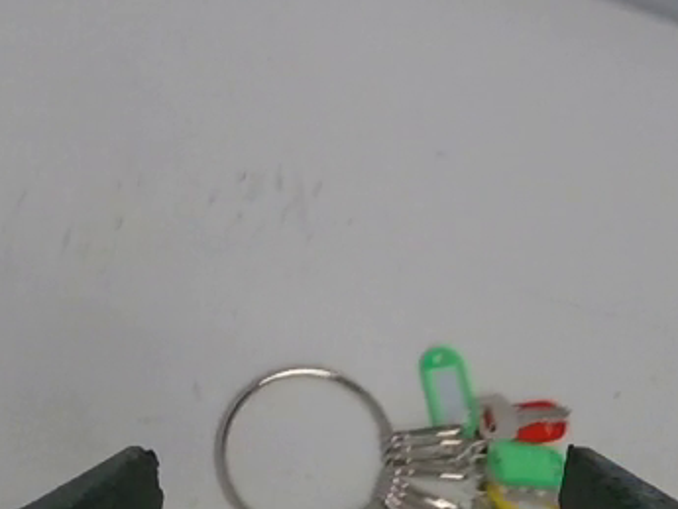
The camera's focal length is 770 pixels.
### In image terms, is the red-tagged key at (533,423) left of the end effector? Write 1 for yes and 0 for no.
0

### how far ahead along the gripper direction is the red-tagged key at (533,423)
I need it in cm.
14.7

